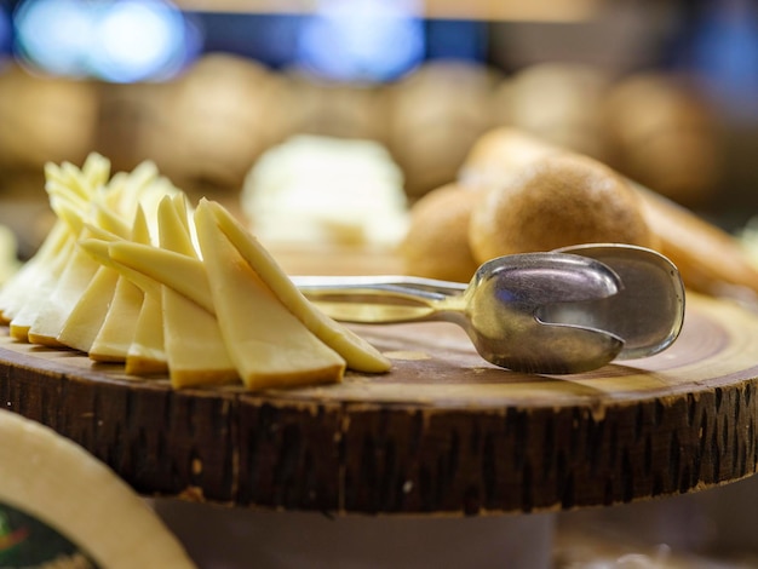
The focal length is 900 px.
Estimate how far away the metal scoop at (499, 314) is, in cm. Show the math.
Edges: (326, 315), (681, 275)
Actual size ≈ 18.7 cm
Apparent size = √((681 - 326)² + (315 - 275)²) = 357 px
Distance = focal length · actual size / apparent size = 900 · 18.7 / 357 = 47.1 cm
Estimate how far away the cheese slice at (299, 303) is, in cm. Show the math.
Edges: (199, 204), (381, 372)
Actual size ≈ 12.4 cm
Apparent size = √((381 - 199)² + (372 - 204)²) = 248 px
Distance = focal length · actual size / apparent size = 900 · 12.4 / 248 = 45.0 cm
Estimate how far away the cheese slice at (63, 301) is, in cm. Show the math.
Edges: (86, 252), (40, 344)
Actual size ≈ 6.1 cm
Apparent size = √((86 - 40)² + (344 - 252)²) = 103 px
Distance = focal length · actual size / apparent size = 900 · 6.1 / 103 = 53.3 cm
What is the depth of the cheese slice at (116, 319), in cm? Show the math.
Edges: (133, 282), (101, 361)
Actual size ≈ 4.4 cm
Apparent size = √((133 - 101)² + (361 - 282)²) = 85 px
Distance = focal length · actual size / apparent size = 900 · 4.4 / 85 = 46.6 cm
